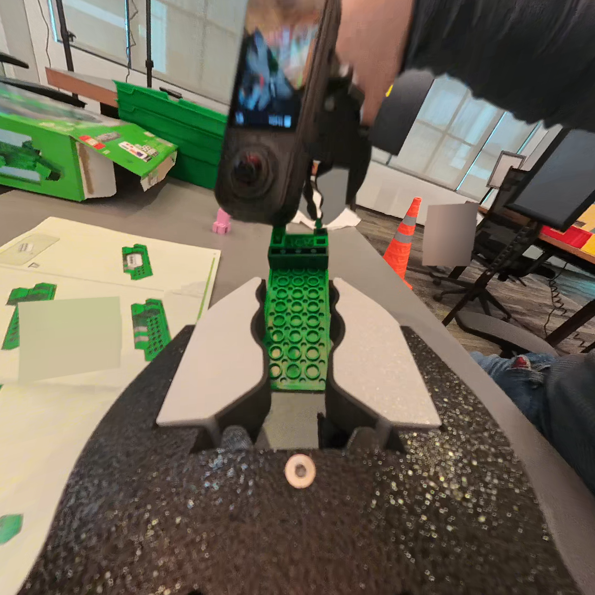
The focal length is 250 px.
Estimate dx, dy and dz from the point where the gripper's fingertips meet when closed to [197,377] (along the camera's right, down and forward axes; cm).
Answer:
(-2.9, 3.2, -7.1)

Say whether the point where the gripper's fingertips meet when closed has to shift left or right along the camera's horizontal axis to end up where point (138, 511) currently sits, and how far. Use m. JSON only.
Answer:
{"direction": "left", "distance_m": 0.028}

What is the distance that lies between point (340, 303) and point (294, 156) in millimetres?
74

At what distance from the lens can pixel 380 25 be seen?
0.504 ft

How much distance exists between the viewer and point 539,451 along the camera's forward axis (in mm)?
223

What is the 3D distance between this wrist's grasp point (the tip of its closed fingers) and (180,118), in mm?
488

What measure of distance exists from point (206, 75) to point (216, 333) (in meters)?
4.35

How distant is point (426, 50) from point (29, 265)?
35.2cm

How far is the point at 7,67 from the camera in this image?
264.2cm

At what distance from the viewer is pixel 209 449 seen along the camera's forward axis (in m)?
0.07

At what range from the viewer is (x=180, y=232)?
34.2cm

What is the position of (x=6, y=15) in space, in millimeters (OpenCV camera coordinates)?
(-2856, -2765, 2446)

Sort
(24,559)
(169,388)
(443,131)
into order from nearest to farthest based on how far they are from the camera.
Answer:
(169,388), (24,559), (443,131)

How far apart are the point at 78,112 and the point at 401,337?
0.55m

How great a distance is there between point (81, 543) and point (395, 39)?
0.26 meters

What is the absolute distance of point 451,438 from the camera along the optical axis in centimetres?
5.9

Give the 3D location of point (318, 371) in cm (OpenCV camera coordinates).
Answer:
(0.9, 3.1, 10.5)

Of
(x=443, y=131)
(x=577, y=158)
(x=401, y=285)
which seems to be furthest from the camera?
(x=443, y=131)

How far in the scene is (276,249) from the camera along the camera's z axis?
0.13m

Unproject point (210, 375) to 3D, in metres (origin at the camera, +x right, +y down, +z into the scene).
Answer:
(-0.026, 0.023, 0.074)

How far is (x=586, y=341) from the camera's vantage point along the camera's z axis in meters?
2.28

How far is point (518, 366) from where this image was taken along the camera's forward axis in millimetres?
351

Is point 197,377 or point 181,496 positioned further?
point 197,377

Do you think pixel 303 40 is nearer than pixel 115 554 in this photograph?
No

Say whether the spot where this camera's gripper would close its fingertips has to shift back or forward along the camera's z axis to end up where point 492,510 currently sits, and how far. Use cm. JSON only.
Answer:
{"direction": "back", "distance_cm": 9.6}

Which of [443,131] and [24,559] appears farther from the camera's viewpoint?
[443,131]

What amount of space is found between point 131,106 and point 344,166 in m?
0.48
